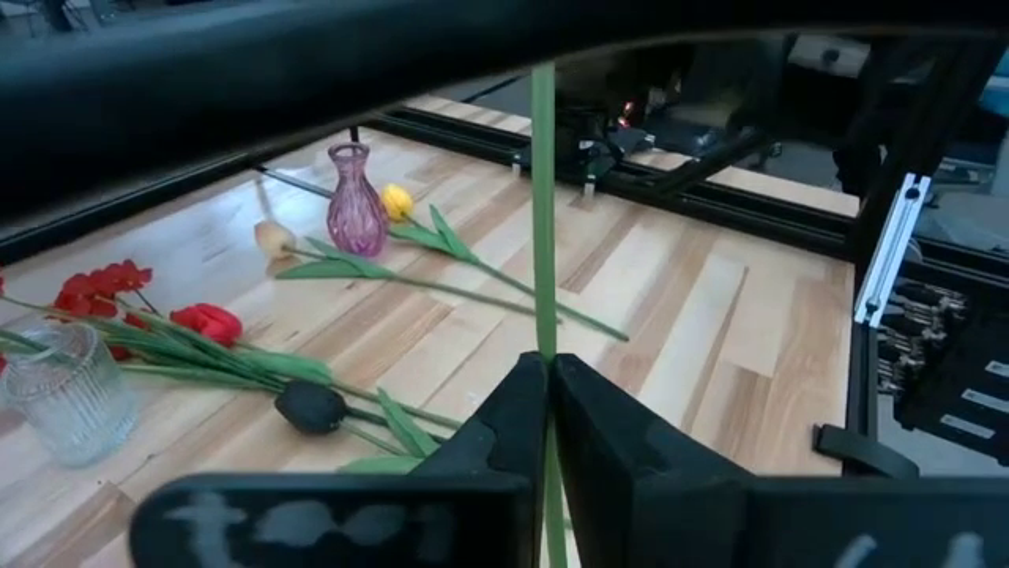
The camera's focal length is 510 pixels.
Operator: Is the long leaf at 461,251 on the right-hand or left-hand side of the dark tulip at 309,403 in this picture?
Robot: right
Operator: Does the dark tulip at 309,403 have to move farther from or closer to the camera to get to the yellow tulip at 398,199?
Robot: farther
Operator: To get the yellow tulip at 398,199 onto the dark tulip at 309,403, is the required image direction down or up?
Robot: down
Operator: The spot occupied by the yellow tulip at 398,199 is where the long leaf at 461,251 needs to end up; what move in the camera's left/right, up/down and forward/back directions gets it there? (in cm) Count right and down and forward as positive.
Robot: -7.4, -6.1, 3.4
